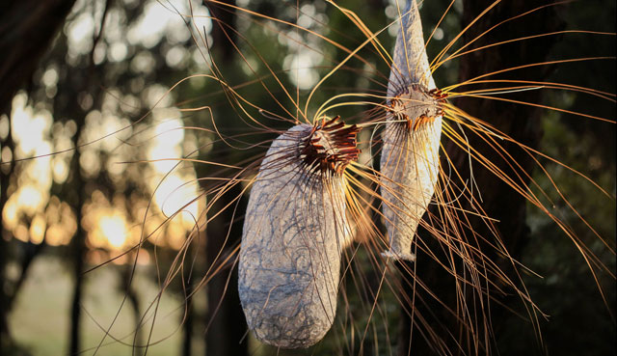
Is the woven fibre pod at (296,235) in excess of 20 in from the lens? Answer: Yep.
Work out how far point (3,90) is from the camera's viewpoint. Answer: 105.0 cm.
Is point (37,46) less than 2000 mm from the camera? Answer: Yep.
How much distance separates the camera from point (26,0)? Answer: 104.7 cm.
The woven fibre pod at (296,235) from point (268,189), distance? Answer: 7.4 cm.
